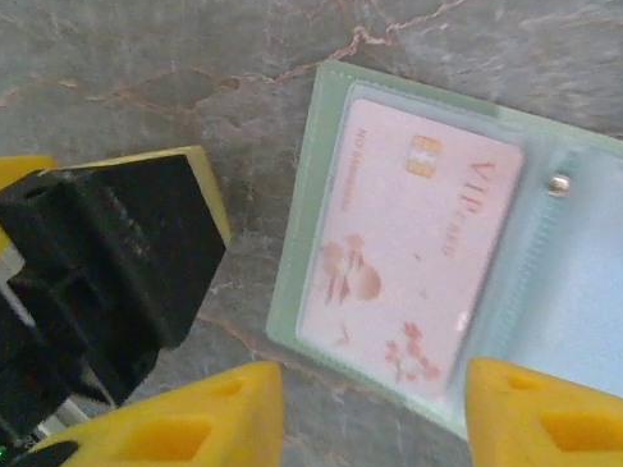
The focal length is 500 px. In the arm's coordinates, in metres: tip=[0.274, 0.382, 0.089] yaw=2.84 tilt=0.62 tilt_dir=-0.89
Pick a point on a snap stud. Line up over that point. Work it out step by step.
Snap stud: pixel (557, 184)
Going straight down, the gripper lands at: (480, 289)
Offset right in the picture ≈ 0.019 m
Offset up in the picture ≈ 0.032 m
Picture right, in the arm's axes = (cos(yaw), sin(yaw)) = (cos(2.84), sin(2.84)) = (-0.955, 0.297)
Picture up, in the arm's axes = (-sin(yaw), cos(yaw)) = (-0.297, -0.955)
Move = offset right × picture right + offset up × picture up = 0.019 × (-0.955, 0.297) + 0.032 × (-0.297, -0.955) = (-0.028, -0.025) m
Goal = tip + move = (0.274, 0.382) + (-0.028, -0.025) = (0.246, 0.357) m
Distance to move = √((-0.028)² + (-0.025)²) = 0.038 m
Lined up before moving (within 0.02 m)? 0.038 ≥ 0.02, so no
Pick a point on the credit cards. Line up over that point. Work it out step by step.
Credit cards: pixel (416, 250)
Going straight down, the gripper lands at: (480, 289)
Offset right in the picture ≈ -0.020 m
Offset up in the picture ≈ 0.011 m
Picture right, in the arm's axes = (cos(yaw), sin(yaw)) = (cos(2.84), sin(2.84)) = (-0.955, 0.297)
Picture up, in the arm's axes = (-sin(yaw), cos(yaw)) = (-0.297, -0.955)
Move = offset right × picture right + offset up × picture up = -0.020 × (-0.955, 0.297) + 0.011 × (-0.297, -0.955) = (0.016, -0.016) m
Goal = tip + move = (0.274, 0.382) + (0.016, -0.016) = (0.290, 0.366) m
Distance to move = √(0.016² + (-0.016)²) = 0.023 m
Lined up before moving (within 0.02 m)? 0.023 ≥ 0.02, so no
